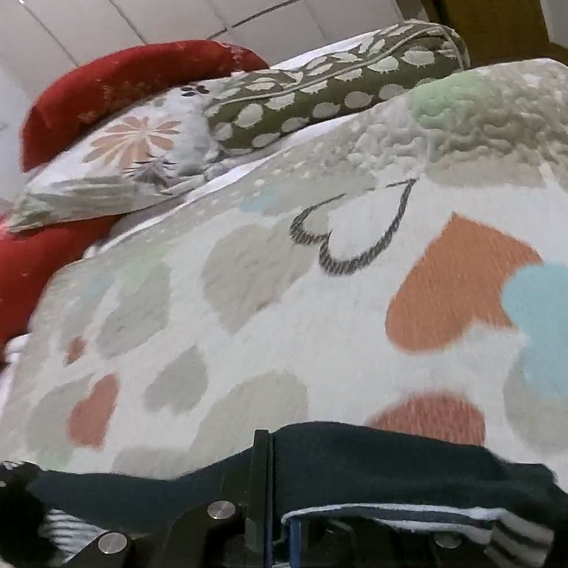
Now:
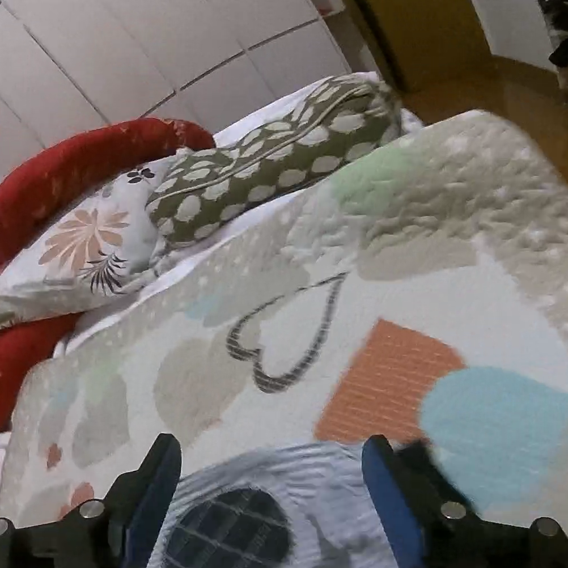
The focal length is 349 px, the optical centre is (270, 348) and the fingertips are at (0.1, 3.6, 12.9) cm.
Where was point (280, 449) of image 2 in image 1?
[348, 328]
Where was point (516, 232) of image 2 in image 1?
out of view
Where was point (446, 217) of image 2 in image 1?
[516, 144]
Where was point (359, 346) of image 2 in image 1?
[433, 236]
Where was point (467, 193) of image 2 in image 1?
[539, 124]
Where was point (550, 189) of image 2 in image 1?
out of view
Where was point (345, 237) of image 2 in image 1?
[417, 148]
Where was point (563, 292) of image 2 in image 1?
out of view
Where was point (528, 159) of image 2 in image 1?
out of view
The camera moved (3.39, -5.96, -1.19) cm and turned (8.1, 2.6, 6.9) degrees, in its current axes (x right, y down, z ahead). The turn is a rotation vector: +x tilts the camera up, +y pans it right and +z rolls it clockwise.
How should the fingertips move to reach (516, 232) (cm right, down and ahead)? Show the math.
Same point in image 1: out of view, so can't triangulate
Estimated depth ≈ 21.1 cm
Right of the camera ≈ 19.1 cm
Down from the camera ≈ -9.0 cm
Offset = (right, down, depth) - fingertips = (19.1, -9.0, 21.1) - (0.1, 3.6, 12.9) = (19.0, -12.6, 8.2) cm
If I closed now, would that point be between the fingertips? no
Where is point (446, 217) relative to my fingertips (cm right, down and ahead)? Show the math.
Same point in image 1: (516, 144)
Lens distortion: too large to triangulate
Estimated depth ≈ 25.0 cm
Right of the camera ≈ 14.7 cm
Down from the camera ≈ -10.9 cm
Offset = (right, down, depth) - fingertips = (14.7, -10.9, 25.0) - (0.1, 3.6, 12.9) = (14.6, -14.5, 12.1) cm
If I closed now, would that point be between the fingertips? no
